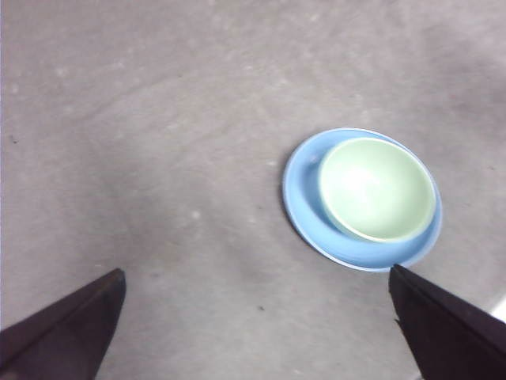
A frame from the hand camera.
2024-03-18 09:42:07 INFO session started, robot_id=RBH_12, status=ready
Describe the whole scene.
A pale green bowl sits on a round blue plate, resting on a plain grey-brown surface. Two dark gripper fingers reach in from the bottom corners of the view.

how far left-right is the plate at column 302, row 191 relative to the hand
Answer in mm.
56 millimeters right.

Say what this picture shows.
The picture shows a light green bowl on a blue plate, seen from above with the tips of a dark gripper at the lower edge.

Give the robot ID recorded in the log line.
The robot ID is RBH_12.

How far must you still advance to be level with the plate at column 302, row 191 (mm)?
333 millimeters.

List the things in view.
Green bowl, blue plate, gripper fingers

